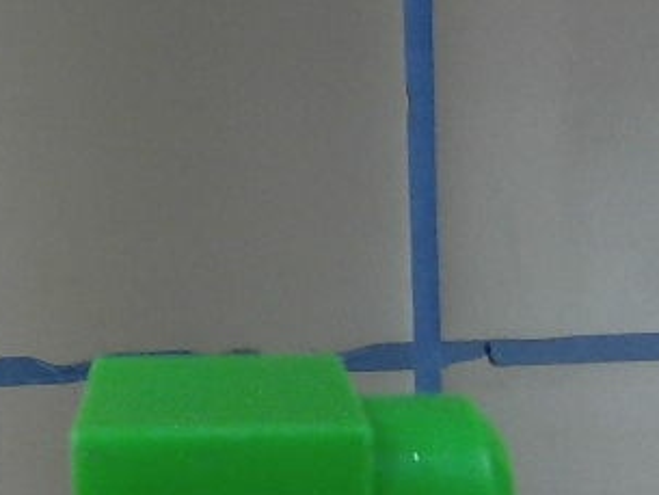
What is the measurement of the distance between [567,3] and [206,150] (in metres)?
0.133

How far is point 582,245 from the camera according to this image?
367 millimetres

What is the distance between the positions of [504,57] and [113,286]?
155 millimetres

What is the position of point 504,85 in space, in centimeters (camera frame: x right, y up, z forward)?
(5.9, 5.6, 35.5)

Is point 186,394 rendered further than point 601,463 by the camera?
No

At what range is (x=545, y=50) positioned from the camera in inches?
14.00

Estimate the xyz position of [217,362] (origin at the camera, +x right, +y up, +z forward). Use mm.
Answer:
(-17, -18, 153)

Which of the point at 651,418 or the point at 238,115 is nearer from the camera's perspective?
the point at 238,115

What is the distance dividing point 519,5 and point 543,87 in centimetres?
2.9

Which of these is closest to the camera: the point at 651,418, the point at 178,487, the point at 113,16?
the point at 178,487

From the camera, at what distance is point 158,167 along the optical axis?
13.34 inches

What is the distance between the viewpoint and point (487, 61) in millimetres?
353

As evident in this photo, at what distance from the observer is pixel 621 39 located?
0.360 meters

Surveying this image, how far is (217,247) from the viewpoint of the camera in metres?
0.346

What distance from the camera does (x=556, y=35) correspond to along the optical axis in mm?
356

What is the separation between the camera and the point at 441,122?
0.353 meters

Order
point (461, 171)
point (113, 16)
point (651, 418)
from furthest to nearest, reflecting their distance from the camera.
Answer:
point (651, 418)
point (461, 171)
point (113, 16)

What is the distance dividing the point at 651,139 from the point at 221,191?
5.95 inches

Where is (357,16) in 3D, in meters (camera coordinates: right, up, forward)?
(0.009, 0.078, 0.343)

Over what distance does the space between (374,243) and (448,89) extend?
0.191 feet

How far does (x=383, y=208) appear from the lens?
35.3 cm

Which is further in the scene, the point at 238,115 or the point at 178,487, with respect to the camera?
the point at 238,115

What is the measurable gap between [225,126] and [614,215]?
0.141m
